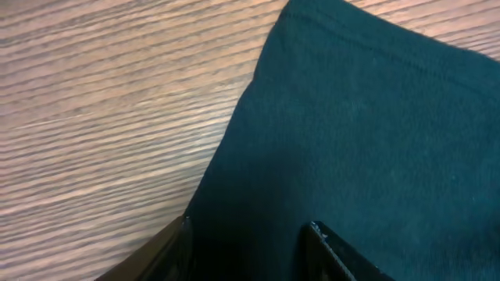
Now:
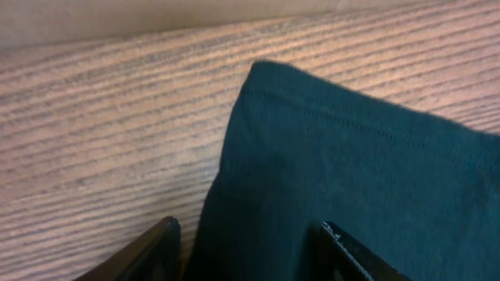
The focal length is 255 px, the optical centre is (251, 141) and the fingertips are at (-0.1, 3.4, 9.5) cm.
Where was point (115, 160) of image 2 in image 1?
[107, 92]
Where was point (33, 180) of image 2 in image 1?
[36, 110]
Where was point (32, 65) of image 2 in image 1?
[30, 12]
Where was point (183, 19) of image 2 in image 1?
out of view
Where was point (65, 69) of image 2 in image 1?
[59, 15]
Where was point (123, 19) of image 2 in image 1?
out of view
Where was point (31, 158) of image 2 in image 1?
[33, 92]
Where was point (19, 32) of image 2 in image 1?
out of view
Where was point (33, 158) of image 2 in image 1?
[35, 92]
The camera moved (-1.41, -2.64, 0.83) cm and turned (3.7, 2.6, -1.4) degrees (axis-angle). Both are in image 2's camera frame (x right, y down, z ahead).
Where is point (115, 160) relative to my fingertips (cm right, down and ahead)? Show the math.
In image 1: (107, 92)
Lens distortion: small
Without the rotation = (107, 92) rotated by (-3.7, -2.6, 1.4) degrees = (94, 104)
Shift in y = 104 - 160 = -56 px
Pixels from centre = 104 - 141 = -37 px
Depth = (focal length · move down - pixels from centre · move ahead) / shift = (255 · (-2.64) - (-37) · 0.83) / (-56) = (-673.2 - (-30.71)) / (-56) = -642.49 / (-56) = 11.5 cm
Right of the camera = (x - centre x) · depth / focal length = (115 - 251) · 11.5 / 255 = -6.1 cm
Down from the camera = (y - centre y) · depth / focal length = (160 - 141) · 11.5 / 255 = 0.9 cm
Offset = (right, down, depth) - fingertips = (-6.1, 0.9, 11.5) - (-0.1, 3.4, 9.5) = (-6.0, -2.5, 2.0) cm
Between the fingers? no
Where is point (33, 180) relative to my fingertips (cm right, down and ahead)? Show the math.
In image 1: (36, 110)
Lens distortion: small
Without the rotation = (36, 110) rotated by (-3.7, -2.6, 1.4) degrees = (18, 120)
Shift in y = 120 - 180 = -60 px
Pixels from centre = 120 - 141 = -21 px
Depth = (focal length · move down - pixels from centre · move ahead) / shift = (255 · (-2.64) - (-21) · 0.83) / (-60) = (-673.2 - (-17.43)) / (-60) = -655.77 / (-60) = 10.9 cm
Right of the camera ≈ -9.5 cm
Down from the camera ≈ 1.7 cm
Offset = (right, down, depth) - fingertips = (-9.5, 1.7, 10.9) - (-0.1, 3.4, 9.5) = (-9.4, -1.7, 1.4) cm
Between the fingers? no
